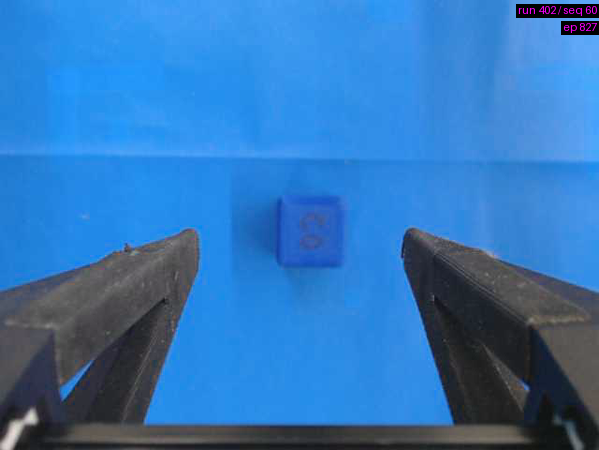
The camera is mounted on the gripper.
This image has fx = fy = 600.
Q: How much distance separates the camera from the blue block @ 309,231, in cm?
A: Around 33.9 cm.
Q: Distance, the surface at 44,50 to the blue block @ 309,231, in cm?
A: Best guess: 20.4 cm.
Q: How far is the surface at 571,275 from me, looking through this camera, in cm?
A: About 38.3 cm.
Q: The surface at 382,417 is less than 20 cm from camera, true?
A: Nope
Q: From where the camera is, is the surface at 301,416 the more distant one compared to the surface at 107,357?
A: Yep
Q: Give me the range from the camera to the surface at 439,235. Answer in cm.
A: About 38.2 cm from the camera.
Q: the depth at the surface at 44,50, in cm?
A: Maybe 37.4 cm.
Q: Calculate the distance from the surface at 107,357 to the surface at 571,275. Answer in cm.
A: Straight line: 33.5 cm.
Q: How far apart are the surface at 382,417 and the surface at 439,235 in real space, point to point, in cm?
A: 12.2 cm or so.
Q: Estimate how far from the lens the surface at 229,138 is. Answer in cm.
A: Roughly 37.9 cm.
